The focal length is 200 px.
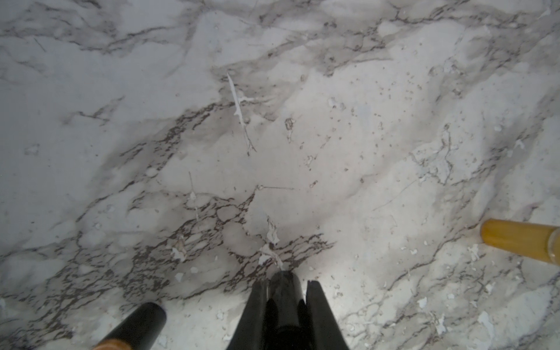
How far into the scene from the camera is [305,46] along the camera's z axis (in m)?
0.123

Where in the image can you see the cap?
(285, 290)

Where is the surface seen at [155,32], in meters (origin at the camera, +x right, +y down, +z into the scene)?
(-0.074, -0.080, 0.114)

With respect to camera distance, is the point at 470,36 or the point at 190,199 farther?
the point at 470,36

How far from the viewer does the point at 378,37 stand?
0.420ft

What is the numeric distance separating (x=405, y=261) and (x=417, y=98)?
0.328 feet

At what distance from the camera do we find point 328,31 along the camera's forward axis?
0.409 ft

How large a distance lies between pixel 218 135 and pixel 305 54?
72mm

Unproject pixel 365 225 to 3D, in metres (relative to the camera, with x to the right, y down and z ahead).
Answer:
(0.052, 0.028, 0.124)

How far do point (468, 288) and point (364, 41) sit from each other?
168mm

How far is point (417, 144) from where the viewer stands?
0.129m

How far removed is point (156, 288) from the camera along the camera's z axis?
4.35 inches

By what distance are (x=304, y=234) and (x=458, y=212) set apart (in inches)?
4.14

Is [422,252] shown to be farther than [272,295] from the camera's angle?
Yes

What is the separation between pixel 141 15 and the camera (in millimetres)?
114

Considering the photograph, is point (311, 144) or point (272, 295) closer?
point (272, 295)

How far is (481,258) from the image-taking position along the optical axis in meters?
0.132

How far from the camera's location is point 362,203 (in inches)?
4.89
